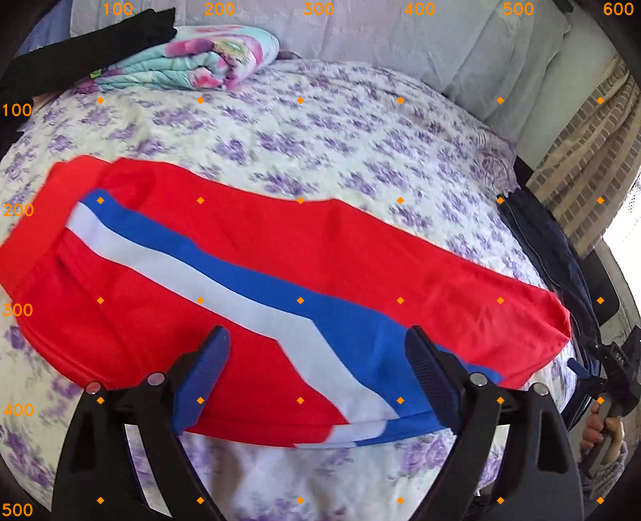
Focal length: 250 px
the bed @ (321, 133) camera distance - 0.36 m
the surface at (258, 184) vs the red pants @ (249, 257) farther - the surface at (258, 184)
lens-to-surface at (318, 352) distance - 0.13 m
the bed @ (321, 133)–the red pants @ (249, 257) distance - 0.30 m
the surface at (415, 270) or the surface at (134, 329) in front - the surface at (134, 329)
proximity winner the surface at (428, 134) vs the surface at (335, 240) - the surface at (335, 240)
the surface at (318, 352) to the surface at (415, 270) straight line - 0.12 m
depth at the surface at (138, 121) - 0.21 m
